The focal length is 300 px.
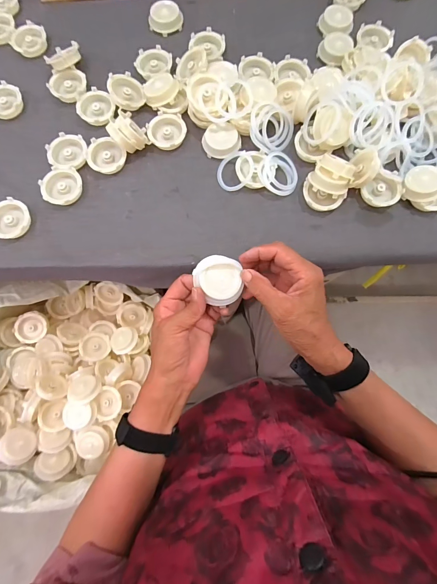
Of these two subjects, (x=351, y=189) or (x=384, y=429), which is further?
(x=351, y=189)

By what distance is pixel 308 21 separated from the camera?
20.08 inches

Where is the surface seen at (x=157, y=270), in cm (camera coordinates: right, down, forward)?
(-8.7, -3.1, 42.8)

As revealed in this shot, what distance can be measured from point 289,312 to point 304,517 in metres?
0.167

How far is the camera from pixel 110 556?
0.307 m

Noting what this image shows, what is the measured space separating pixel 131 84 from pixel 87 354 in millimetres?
485

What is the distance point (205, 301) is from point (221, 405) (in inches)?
6.83

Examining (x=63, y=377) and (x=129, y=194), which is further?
(x=63, y=377)

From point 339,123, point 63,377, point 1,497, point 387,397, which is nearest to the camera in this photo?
point 387,397

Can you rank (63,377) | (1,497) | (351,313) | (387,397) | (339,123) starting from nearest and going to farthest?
(387,397), (339,123), (1,497), (63,377), (351,313)

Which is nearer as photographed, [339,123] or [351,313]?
[339,123]

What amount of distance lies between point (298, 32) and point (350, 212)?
0.347 m

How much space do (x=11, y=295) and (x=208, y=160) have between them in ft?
1.367

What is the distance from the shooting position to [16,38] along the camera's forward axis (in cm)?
49.0

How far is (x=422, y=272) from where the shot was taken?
113.7cm

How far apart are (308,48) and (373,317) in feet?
2.957

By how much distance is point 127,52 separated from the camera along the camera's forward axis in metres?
0.495

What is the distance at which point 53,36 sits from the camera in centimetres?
49.8

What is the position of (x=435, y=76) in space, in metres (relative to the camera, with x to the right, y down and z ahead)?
(0.322, -0.321, 0.436)

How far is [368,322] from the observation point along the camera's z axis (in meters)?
1.115

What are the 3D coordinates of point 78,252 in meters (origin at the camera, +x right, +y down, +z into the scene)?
(-0.201, -0.057, 0.431)

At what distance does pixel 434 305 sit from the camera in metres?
1.091

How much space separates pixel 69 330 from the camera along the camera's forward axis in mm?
626
